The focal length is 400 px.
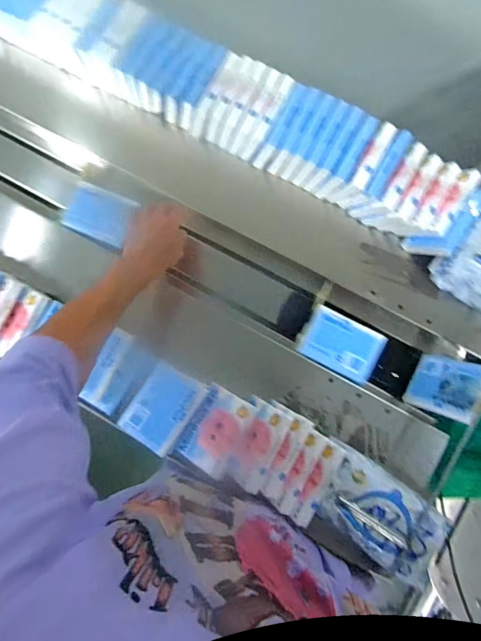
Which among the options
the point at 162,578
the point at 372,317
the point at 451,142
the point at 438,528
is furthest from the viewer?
the point at 451,142

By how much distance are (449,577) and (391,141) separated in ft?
2.239

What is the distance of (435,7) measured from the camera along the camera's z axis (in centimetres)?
113.2

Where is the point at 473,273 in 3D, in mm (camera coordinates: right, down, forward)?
(346, -70, 591)

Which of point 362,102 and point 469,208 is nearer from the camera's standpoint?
point 469,208

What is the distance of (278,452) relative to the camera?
546mm

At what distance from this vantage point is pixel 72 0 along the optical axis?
673 mm

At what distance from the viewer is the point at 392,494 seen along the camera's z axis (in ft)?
1.715

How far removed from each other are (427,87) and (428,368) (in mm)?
1023

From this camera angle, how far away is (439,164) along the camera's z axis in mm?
618

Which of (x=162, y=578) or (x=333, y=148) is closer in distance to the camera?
(x=162, y=578)

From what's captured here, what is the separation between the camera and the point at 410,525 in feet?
1.689

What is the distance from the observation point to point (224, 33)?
1828 mm

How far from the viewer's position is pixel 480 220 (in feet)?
1.962

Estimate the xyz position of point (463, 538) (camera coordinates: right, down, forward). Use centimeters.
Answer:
(35.5, 34.7, 63.2)

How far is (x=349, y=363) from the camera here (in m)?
0.636

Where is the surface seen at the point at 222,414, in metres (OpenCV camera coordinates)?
(-0.027, 0.142, 0.596)

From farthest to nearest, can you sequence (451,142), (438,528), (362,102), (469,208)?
(362,102) > (451,142) > (469,208) > (438,528)

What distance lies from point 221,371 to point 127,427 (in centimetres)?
21.7

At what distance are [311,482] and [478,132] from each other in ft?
3.693

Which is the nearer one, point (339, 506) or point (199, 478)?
point (339, 506)

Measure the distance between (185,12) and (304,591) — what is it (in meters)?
2.290

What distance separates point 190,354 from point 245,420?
0.775 feet
